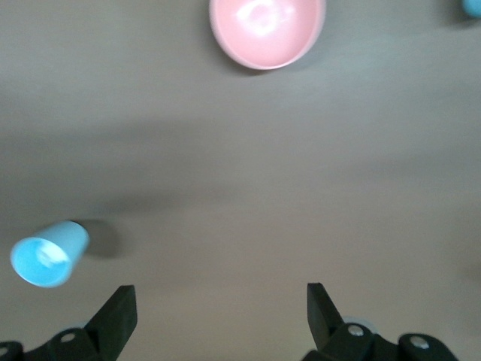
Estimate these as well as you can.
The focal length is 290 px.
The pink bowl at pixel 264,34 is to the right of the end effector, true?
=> yep
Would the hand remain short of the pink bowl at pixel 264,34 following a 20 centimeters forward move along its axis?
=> yep
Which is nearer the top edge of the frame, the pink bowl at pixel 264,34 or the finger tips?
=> the pink bowl at pixel 264,34
